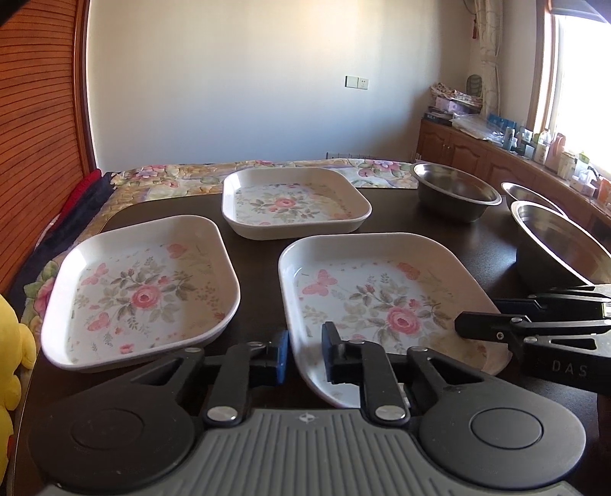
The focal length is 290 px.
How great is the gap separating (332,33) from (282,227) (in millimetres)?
1943

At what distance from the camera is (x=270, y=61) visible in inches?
58.60

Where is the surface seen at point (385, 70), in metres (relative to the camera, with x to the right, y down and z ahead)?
(0.552, -1.397, 1.641)

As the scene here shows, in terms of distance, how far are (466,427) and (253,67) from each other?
1.99m

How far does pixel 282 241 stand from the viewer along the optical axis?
0.25 m

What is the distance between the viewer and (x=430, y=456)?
4.4 centimetres

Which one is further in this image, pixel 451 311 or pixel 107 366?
pixel 451 311

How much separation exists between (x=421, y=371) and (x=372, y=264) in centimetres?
14.9

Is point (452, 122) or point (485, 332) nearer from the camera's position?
point (485, 332)

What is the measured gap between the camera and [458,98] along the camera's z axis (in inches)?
60.96

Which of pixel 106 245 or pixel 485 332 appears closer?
pixel 485 332

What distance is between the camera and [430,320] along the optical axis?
0.588ft

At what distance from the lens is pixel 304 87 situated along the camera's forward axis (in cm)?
164.4

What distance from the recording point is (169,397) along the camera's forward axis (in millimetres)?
62

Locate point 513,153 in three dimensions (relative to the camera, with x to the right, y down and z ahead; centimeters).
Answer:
(116.7, -64.0, 122.0)

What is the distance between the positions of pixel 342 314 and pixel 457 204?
20.1cm

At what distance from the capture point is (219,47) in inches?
53.32

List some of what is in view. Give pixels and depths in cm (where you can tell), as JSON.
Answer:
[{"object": "dark table", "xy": [259, 244], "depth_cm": 24.6}, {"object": "floral cloth", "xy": [171, 179], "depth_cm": 100.9}, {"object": "yellow plush toy", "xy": [11, 343]}]
